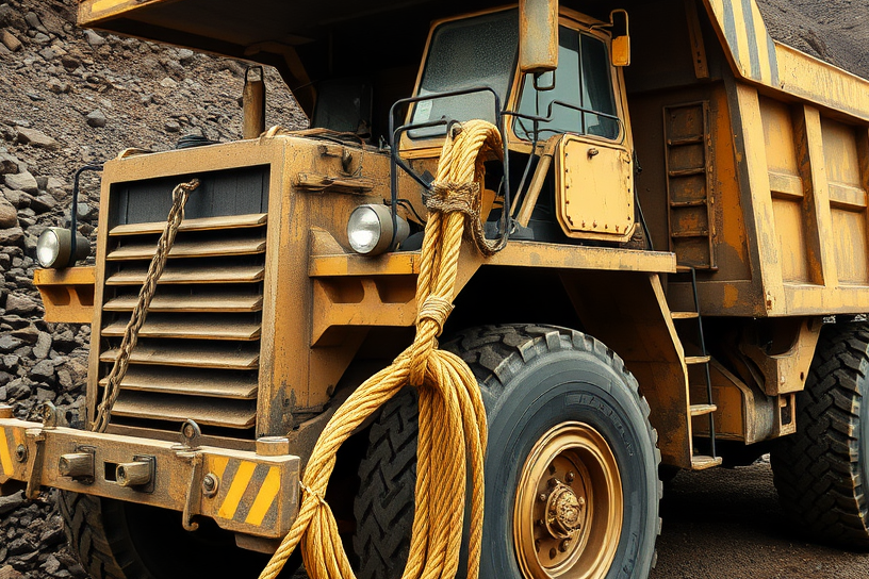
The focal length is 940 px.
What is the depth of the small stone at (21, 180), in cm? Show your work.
Edge pixels: (3, 176), (38, 185)
Real size ~ 27.5 cm
Size in the image = sqrt((38 - 3)**2 + (185 - 176)**2) = 36 px
Distance = focal length * real size / size in the image = 940 * 27.5 / 36 = 718.1 cm
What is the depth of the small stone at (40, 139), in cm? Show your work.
Edge pixels: (16, 133), (58, 144)
Real size ~ 38.8 cm
Size in the image = sqrt((58 - 16)**2 + (144 - 133)**2) = 43 px
Distance = focal length * real size / size in the image = 940 * 38.8 / 43 = 848.2 cm
